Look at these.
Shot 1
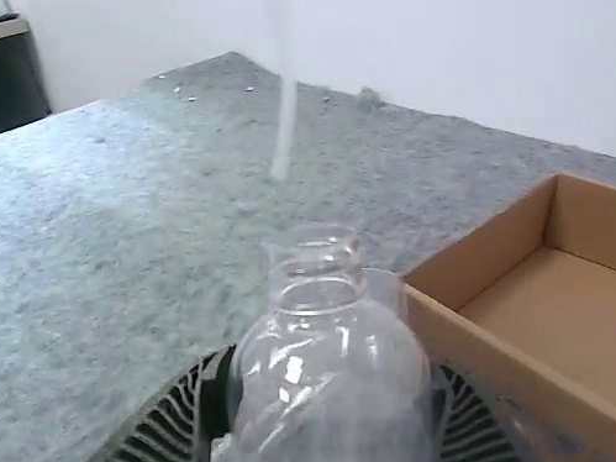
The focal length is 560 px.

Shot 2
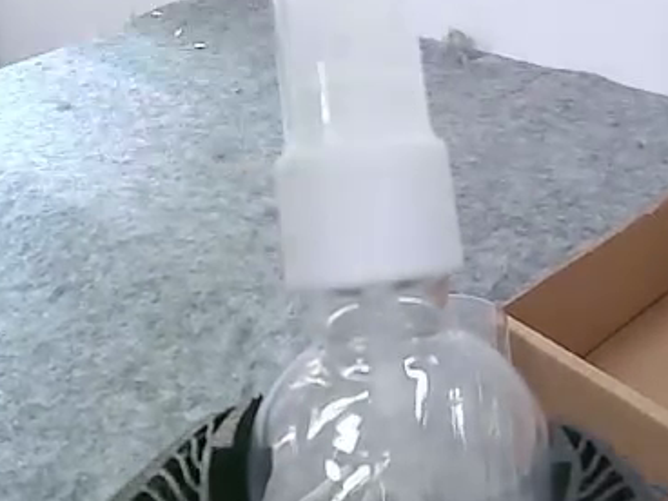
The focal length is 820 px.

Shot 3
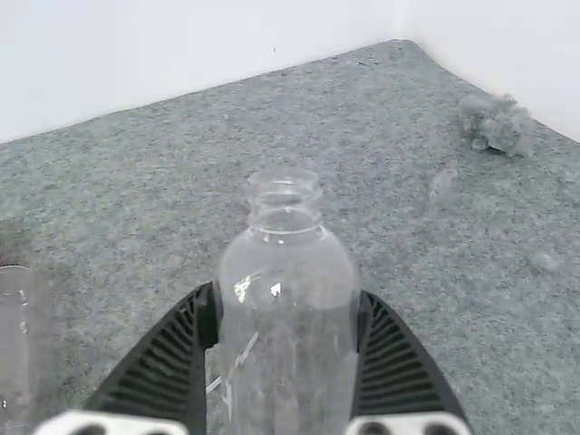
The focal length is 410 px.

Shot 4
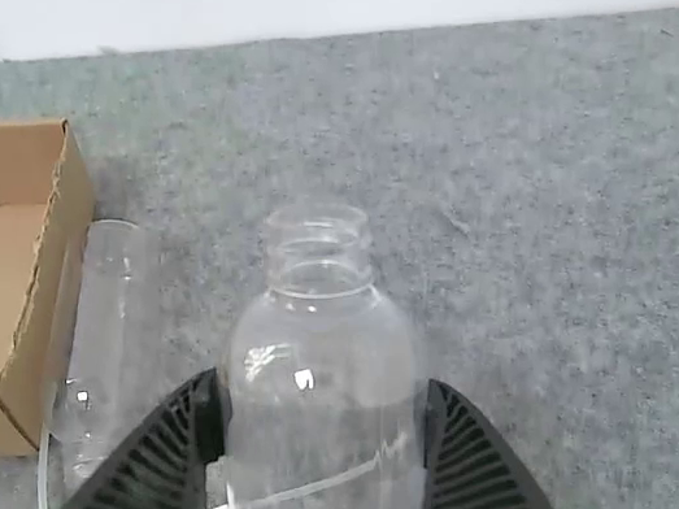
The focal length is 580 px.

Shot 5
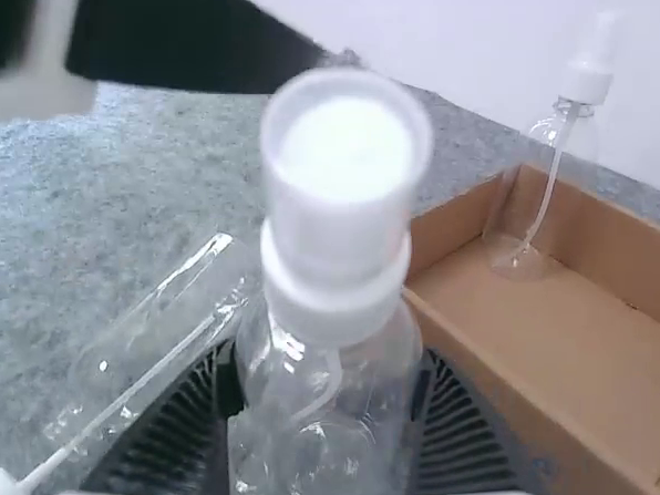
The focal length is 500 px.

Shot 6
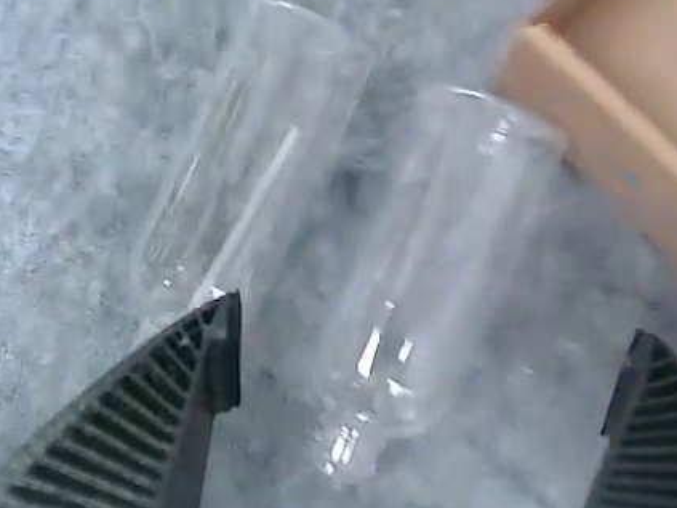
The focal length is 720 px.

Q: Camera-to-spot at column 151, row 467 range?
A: The spot at column 151, row 467 appears at a camera distance of 9.4 cm.
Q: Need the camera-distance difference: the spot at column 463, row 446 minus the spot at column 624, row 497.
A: The spot at column 463, row 446 is farther from the camera than the spot at column 624, row 497 by 13.7 cm.
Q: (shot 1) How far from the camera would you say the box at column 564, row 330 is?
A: Measured from the camera, the box at column 564, row 330 is 30.2 cm away.
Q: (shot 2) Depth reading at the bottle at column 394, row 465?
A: The bottle at column 394, row 465 has a depth from the camera of 10.9 cm.
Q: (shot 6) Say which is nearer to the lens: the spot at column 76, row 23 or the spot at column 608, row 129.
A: Comparing the spot at column 76, row 23 and the spot at column 608, row 129, the smaller distance from the camera belongs to the spot at column 608, row 129.
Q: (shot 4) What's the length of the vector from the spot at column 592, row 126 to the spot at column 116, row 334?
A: Measured in 3D, the distance from the spot at column 592, row 126 to the spot at column 116, row 334 is 29.8 cm.
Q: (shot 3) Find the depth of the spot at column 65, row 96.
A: Along the camera's viewing axis, the spot at column 65, row 96 is 42.0 cm out.
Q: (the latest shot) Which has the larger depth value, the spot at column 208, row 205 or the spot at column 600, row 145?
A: Of the two, the spot at column 208, row 205 and the spot at column 600, row 145, the farther is the spot at column 208, row 205.
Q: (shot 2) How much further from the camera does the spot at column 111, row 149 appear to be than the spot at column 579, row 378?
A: Measured from the camera, the spot at column 111, row 149 sits behind the spot at column 579, row 378 by 32.5 cm.
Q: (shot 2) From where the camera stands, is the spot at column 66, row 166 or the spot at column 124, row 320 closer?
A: In the depth comparison of the spot at column 66, row 166 and the spot at column 124, row 320, the closer one is the spot at column 124, row 320.
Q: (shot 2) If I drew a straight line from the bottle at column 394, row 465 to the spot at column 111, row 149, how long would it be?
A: The Euclidean distance from the bottle at column 394, row 465 to the spot at column 111, row 149 measures 50.4 cm.
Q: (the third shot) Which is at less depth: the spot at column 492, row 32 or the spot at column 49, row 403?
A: Of the two, the spot at column 492, row 32 and the spot at column 49, row 403, the one nearest the camera is the spot at column 49, row 403.
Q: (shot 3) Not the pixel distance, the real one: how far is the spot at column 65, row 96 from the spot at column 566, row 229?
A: The vector from the spot at column 65, row 96 to the spot at column 566, row 229 has a length of 47.3 cm.
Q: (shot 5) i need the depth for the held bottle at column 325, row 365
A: Along the camera's viewing axis, the held bottle at column 325, row 365 is 10.8 cm out.
